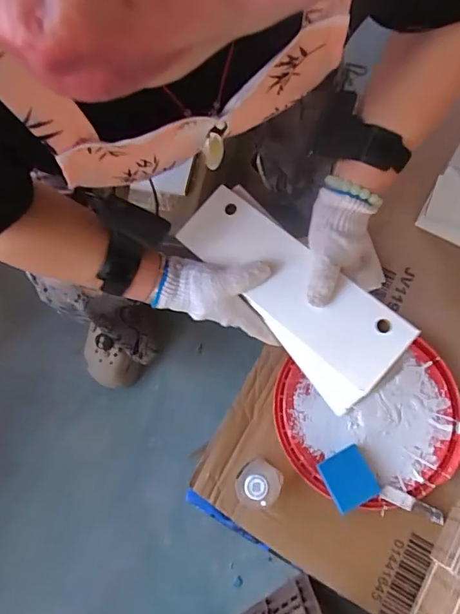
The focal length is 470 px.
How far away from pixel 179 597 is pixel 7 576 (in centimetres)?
30.1

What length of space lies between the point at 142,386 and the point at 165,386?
0.05 metres

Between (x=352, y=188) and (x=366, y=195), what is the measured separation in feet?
0.05

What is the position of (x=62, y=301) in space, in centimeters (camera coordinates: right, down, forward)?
(-20.2, -0.7, 56.5)

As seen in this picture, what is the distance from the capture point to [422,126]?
0.44m

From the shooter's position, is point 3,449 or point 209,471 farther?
point 3,449

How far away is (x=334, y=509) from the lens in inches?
28.57

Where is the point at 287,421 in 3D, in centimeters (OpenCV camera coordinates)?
(9.3, 18.5, 75.6)

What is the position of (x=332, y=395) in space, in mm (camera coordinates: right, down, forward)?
(107, 93, 492)

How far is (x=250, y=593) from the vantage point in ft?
2.70

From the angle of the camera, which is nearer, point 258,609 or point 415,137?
point 415,137

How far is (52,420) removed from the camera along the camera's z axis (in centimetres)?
91.6

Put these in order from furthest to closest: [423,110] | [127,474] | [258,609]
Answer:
[127,474] > [258,609] > [423,110]

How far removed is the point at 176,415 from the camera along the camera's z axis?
3.099 feet

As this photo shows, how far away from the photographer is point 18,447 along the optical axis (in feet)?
2.97

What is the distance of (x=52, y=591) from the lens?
0.81 meters

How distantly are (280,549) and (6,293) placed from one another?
77.4 cm

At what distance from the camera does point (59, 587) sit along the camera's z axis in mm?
816

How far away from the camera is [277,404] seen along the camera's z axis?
770 millimetres

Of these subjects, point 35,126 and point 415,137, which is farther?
point 415,137

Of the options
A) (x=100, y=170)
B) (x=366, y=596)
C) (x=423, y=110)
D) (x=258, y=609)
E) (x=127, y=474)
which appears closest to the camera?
(x=100, y=170)

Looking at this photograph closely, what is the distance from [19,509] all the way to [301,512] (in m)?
0.51

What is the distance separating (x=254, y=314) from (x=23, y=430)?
2.059 ft
